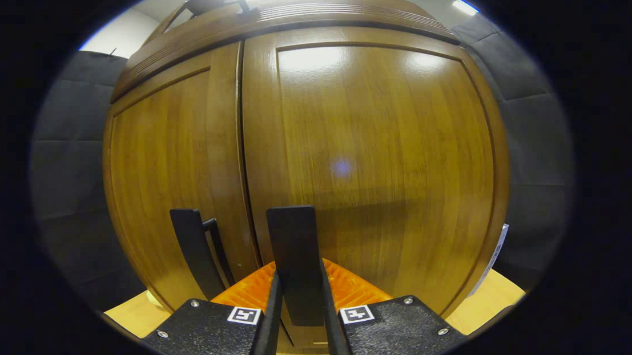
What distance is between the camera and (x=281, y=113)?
13.8cm

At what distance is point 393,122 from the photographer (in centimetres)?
13.8

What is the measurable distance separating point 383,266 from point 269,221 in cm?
12.2

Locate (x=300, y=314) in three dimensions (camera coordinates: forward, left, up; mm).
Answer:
(104, 9, -122)

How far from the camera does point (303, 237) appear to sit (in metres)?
0.107

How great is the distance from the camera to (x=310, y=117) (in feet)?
0.453

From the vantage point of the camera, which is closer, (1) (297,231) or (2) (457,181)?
(1) (297,231)

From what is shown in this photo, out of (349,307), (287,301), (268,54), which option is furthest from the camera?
(268,54)

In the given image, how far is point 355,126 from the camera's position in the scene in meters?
0.138

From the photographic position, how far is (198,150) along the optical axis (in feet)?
0.457

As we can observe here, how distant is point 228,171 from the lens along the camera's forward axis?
0.450ft

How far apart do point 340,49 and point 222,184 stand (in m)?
0.179

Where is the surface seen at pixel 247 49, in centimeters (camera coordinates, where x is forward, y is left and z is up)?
(13.2, 6.5, 14.8)

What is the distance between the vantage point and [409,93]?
5.32 inches

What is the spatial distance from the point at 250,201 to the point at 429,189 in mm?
154

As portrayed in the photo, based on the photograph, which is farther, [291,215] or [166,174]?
[166,174]

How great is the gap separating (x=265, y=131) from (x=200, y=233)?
10.2 centimetres

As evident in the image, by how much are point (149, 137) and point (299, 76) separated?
17.9 centimetres

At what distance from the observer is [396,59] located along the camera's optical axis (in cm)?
13.3

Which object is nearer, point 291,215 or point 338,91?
point 291,215

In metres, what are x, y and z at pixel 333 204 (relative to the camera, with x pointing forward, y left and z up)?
(0.142, -0.014, -0.024)

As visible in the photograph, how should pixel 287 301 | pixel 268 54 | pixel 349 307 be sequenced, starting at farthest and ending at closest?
1. pixel 268 54
2. pixel 287 301
3. pixel 349 307
